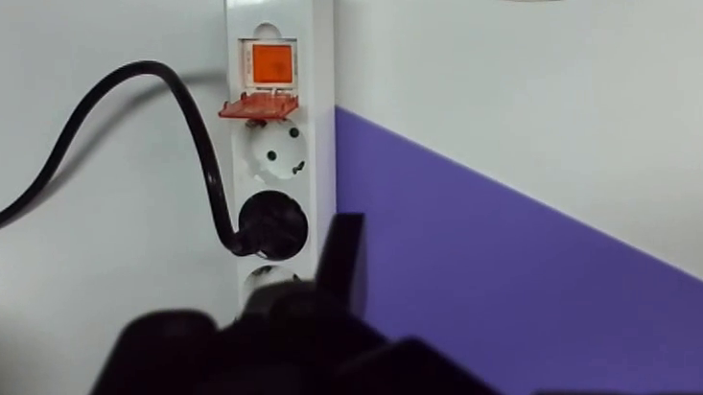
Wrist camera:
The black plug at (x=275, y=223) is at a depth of 38.6 centimeters.
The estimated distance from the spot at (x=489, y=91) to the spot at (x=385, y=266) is 12.2 centimeters.
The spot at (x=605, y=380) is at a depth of 41.1 centimeters.
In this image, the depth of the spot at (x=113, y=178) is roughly 45.4 centimeters.
